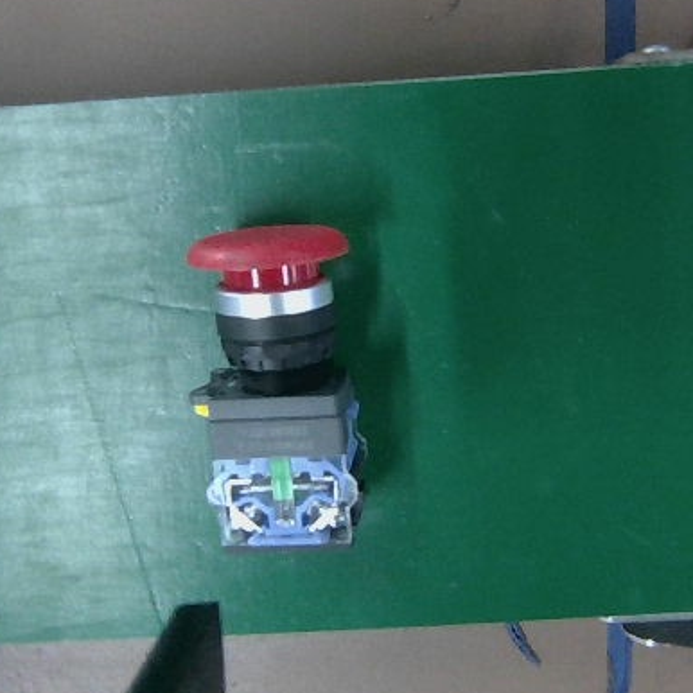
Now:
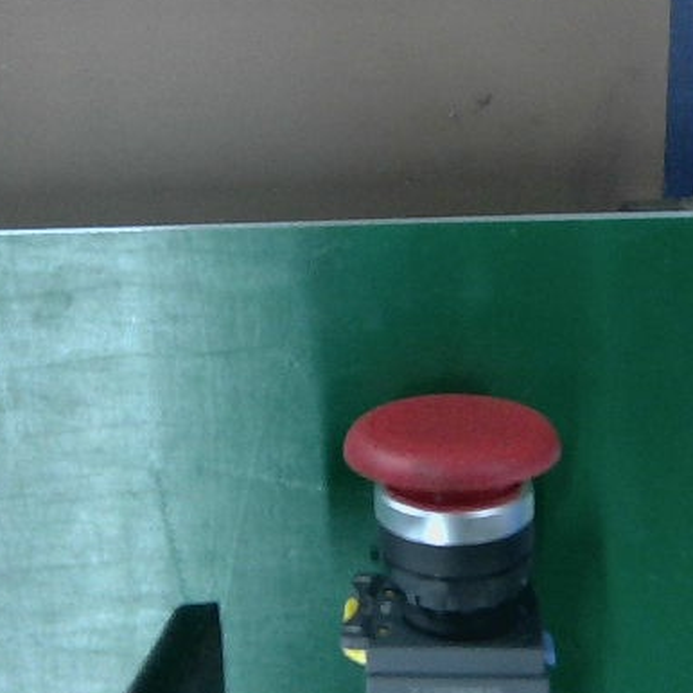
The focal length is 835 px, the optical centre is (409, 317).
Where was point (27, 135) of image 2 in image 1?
[73, 46]
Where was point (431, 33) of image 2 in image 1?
out of view
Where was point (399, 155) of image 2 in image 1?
[384, 52]
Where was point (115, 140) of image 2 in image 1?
[147, 48]
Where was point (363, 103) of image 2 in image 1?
[352, 9]
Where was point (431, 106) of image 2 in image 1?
[409, 10]
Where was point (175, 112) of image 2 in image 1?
[196, 22]
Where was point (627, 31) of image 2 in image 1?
out of view
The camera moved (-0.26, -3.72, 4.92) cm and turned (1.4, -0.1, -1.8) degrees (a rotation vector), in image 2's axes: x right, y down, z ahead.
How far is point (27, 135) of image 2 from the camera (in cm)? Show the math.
Same point in image 1: (73, 46)
Lens distortion: small
With the camera's turn undone = (73, 46) rotated by (-1.4, 0.1, 1.8) degrees = (86, 58)
Parallax in y = 58 - 135 = -77 px
Pixels from centre = 58 - 317 = -259 px
Depth = (focal length * move down - pixels from centre * move ahead) / parallax = (835 * (-3.72) - (-259) * 4.92) / (-77) = (-3106.2 - (-1274.28)) / (-77) = -1831.92 / (-77) = 23.8 cm
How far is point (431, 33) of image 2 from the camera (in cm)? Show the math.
Same point in image 1: out of view, so can't triangulate
Depth by eye ~ 23.1 cm
